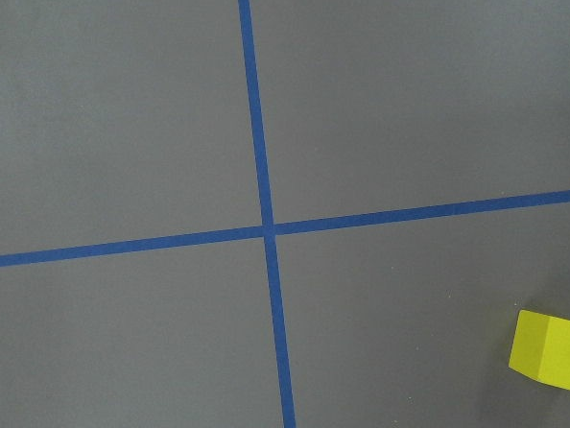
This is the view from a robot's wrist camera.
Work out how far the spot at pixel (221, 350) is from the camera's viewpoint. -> 38.3 cm
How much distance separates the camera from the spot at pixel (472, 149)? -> 38.5 cm
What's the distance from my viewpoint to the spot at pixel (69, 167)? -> 40.5 cm
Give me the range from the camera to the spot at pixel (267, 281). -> 38.6 cm
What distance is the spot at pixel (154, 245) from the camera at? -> 39.5 cm
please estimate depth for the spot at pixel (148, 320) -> 38.9 cm
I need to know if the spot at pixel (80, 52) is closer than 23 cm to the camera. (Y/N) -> N
